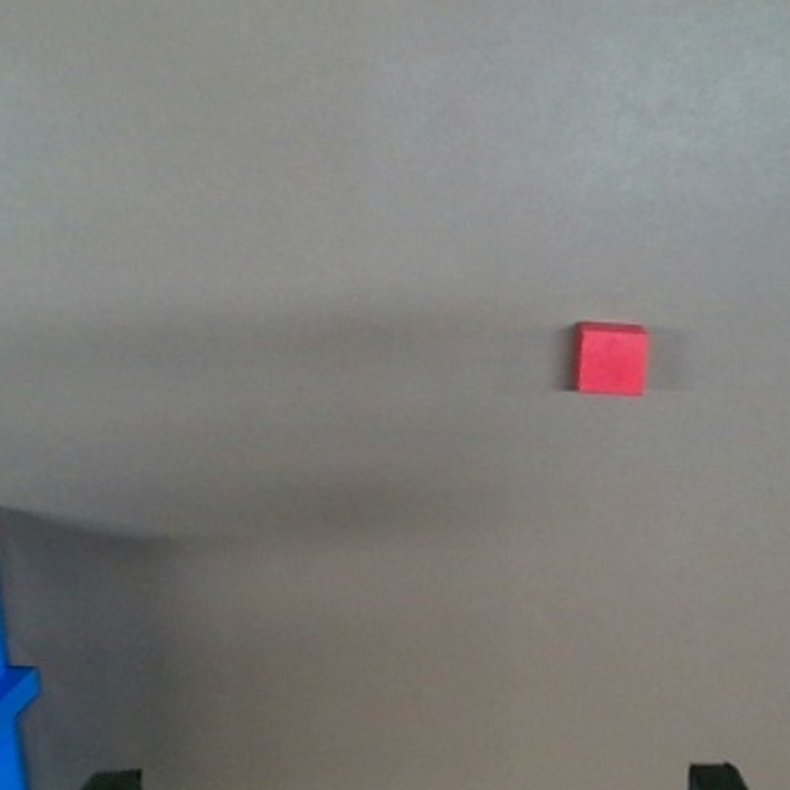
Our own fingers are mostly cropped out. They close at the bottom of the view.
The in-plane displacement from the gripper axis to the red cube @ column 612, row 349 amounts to 0.086 meters right and 0.073 meters up.
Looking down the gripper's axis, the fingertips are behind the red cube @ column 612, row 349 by 0.346 meters.
